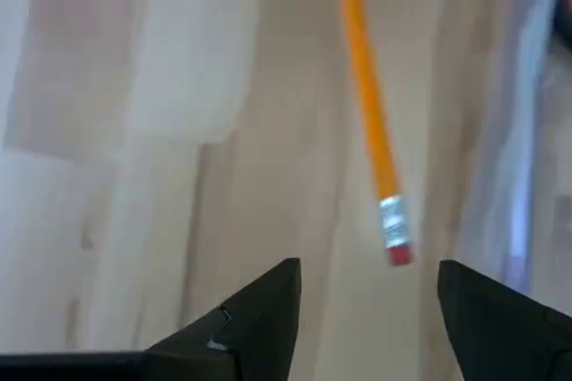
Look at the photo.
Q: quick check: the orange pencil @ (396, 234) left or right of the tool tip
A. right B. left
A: A
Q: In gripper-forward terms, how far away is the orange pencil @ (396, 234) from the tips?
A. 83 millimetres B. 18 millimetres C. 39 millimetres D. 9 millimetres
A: C
